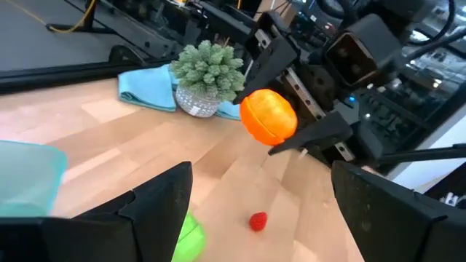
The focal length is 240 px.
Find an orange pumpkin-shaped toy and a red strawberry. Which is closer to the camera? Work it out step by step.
Orange pumpkin-shaped toy: pixel (269, 119), depth: about 20.3 cm
Red strawberry: pixel (258, 220), depth: about 31.9 cm
Compare the depths: 20.3 < 31.9
Closer to the camera: orange pumpkin-shaped toy
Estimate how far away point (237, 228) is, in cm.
31.0
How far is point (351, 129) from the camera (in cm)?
23.3
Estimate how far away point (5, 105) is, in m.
0.291
